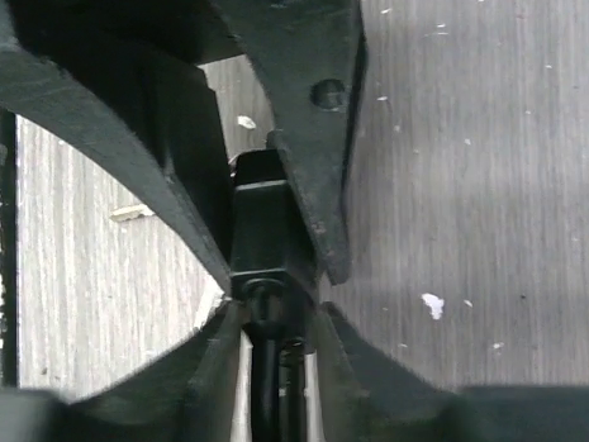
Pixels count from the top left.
1. Give me the direct distance from the spot at pixel column 34, row 323 to the spot at pixel column 312, row 234.
A. 28 centimeters B. 9 centimeters C. 48 centimeters D. 16 centimeters
D
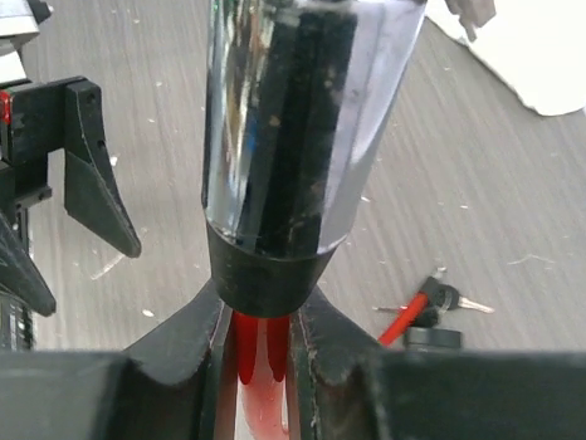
2. Give me the direct distance from the spot at pixel column 425, row 190 to the spot at pixel column 486, row 340.
A. 18 centimeters B. 36 centimeters C. 9 centimeters
A
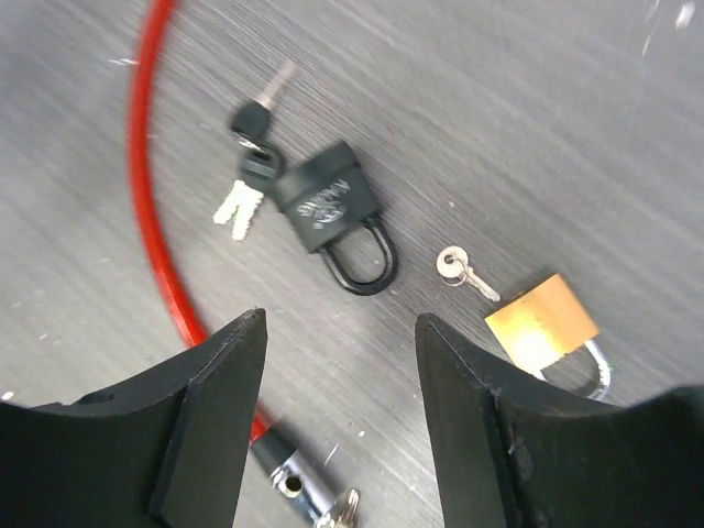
3. Give me the direct distance from the spot at pixel column 142, row 173 to the spot at pixel column 668, row 76.
A. 33 centimeters B. 60 centimeters
A
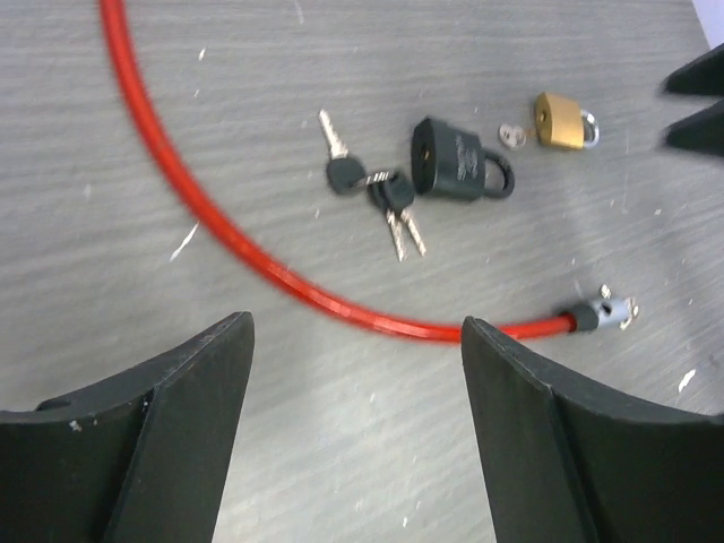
4. Give me the direct distance from the spot at pixel column 191, row 475 to the spot at pixel column 706, row 123.
A. 27 centimeters B. 38 centimeters
A
